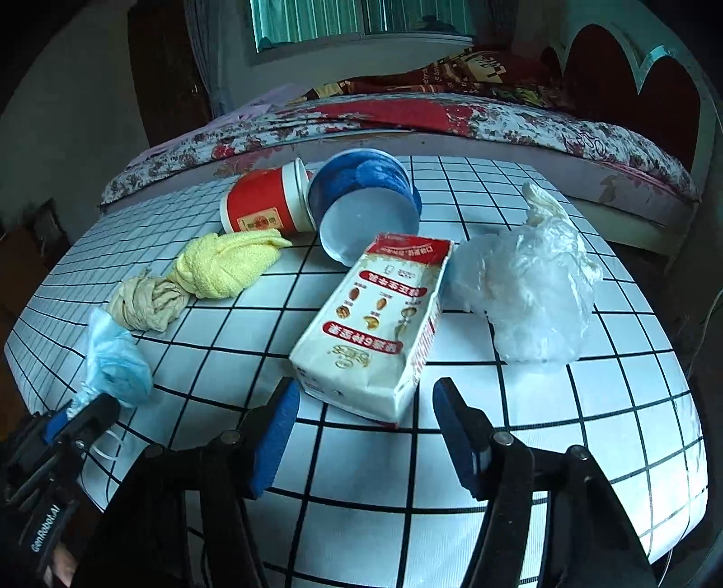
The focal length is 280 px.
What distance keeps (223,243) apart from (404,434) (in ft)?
0.56

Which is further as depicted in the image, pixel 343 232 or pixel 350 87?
pixel 350 87

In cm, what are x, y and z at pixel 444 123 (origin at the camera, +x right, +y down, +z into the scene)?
(14.4, -33.7, 39.8)

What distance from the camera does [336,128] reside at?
43.9cm

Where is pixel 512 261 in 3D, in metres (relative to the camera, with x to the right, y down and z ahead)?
(0.072, -0.024, 0.119)

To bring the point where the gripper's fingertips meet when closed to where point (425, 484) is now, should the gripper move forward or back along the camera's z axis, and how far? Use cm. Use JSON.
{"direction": "back", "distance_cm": 2.9}

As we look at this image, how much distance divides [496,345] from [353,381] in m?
0.08

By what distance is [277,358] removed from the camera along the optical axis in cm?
15.7

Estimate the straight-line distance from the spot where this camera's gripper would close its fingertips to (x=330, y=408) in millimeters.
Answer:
21

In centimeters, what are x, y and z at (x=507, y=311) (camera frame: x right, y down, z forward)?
(7.2, 0.0, 12.7)

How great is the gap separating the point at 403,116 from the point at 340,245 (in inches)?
15.58

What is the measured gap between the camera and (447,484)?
0.10 meters

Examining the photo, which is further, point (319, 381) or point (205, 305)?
point (205, 305)

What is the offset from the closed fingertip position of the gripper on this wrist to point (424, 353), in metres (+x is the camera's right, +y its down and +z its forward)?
(0.029, -0.016, 0.005)

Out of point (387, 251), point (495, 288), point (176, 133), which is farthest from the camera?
point (176, 133)

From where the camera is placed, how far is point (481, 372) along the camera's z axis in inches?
5.29

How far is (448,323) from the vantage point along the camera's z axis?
160 millimetres

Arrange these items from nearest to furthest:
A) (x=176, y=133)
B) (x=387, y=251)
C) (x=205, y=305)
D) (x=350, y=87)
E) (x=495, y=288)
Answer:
1. (x=495, y=288)
2. (x=387, y=251)
3. (x=205, y=305)
4. (x=350, y=87)
5. (x=176, y=133)

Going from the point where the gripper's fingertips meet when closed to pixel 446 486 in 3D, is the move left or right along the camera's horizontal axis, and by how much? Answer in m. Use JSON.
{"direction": "right", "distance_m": 0.034}

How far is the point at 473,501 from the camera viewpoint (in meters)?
0.09

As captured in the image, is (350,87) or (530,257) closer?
(530,257)

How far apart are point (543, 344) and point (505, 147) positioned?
45.6 cm

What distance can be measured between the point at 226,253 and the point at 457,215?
0.677 ft

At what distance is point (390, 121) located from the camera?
41.3 centimetres

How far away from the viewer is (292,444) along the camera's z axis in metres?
0.12

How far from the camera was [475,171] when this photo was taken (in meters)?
0.33

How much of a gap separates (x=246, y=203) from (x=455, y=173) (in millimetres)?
269
